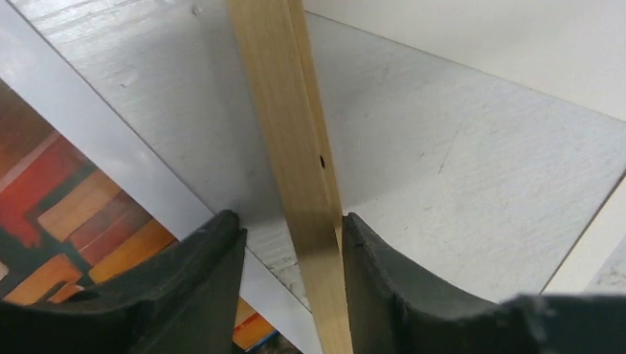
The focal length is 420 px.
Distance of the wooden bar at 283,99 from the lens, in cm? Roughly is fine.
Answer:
12 cm
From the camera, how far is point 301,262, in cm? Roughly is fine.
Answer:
15 cm
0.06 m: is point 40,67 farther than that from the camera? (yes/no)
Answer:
Yes
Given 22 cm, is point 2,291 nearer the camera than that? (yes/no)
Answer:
Yes
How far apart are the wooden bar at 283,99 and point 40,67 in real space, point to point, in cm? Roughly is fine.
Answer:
7 cm
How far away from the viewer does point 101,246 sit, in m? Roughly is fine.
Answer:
0.14 m
